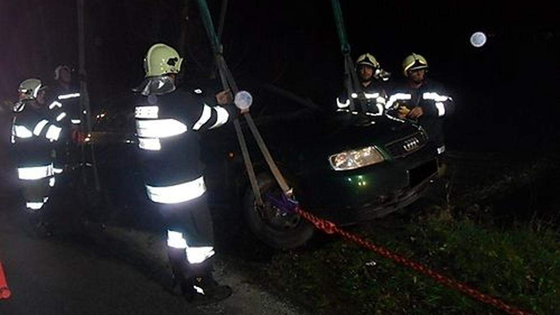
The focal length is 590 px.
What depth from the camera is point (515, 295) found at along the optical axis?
395 cm

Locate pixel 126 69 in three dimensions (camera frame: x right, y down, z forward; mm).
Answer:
(-3964, -2269, 15266)

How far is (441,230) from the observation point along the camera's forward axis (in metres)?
4.99

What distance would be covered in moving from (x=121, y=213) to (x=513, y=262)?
451 cm

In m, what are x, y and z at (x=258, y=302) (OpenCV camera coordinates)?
(-0.16, 1.07, 4.37)

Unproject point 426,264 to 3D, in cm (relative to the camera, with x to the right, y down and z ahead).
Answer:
(114, 83, 458)

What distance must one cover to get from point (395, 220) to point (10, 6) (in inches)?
702

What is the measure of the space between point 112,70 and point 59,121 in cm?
928

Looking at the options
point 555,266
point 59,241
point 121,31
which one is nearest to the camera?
point 555,266

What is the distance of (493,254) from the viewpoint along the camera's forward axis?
4.44 metres

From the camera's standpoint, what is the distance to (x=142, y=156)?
174 inches

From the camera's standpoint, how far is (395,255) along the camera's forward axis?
4.59m

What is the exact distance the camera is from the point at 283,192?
506 cm

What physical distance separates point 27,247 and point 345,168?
344 centimetres

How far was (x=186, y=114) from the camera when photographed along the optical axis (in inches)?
163

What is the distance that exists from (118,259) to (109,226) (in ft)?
4.00

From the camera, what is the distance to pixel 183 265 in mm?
4527

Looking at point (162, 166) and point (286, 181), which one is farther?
point (286, 181)

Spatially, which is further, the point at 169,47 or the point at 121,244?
the point at 121,244

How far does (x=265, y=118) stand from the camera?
20.1 ft

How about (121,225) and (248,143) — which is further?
(121,225)

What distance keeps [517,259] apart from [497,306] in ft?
2.59

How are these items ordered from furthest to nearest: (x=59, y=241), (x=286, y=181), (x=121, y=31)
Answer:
1. (x=121, y=31)
2. (x=59, y=241)
3. (x=286, y=181)
